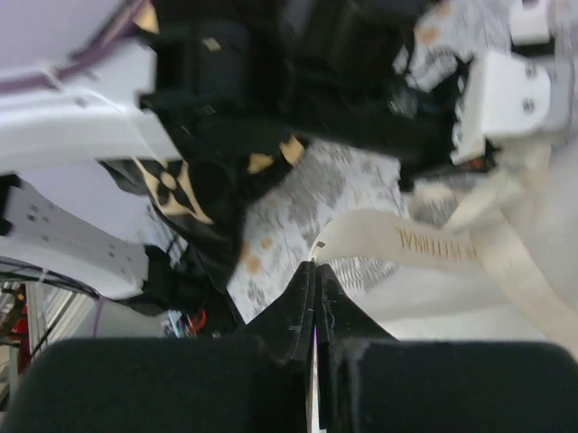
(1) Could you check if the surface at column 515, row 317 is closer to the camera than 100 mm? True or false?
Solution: false
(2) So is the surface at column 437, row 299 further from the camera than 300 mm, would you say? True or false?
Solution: true
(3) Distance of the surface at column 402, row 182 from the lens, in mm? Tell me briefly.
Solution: Along the camera's viewing axis, the surface at column 402, row 182 is 320 mm out.
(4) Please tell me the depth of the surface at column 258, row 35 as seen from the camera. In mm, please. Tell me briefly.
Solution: The surface at column 258, row 35 lies at roughly 232 mm from the camera.
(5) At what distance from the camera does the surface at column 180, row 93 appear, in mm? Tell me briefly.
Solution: The surface at column 180, row 93 appears at a camera distance of 226 mm.
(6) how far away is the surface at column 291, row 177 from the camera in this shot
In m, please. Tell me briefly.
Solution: The camera is separated from the surface at column 291, row 177 by 0.598 m.
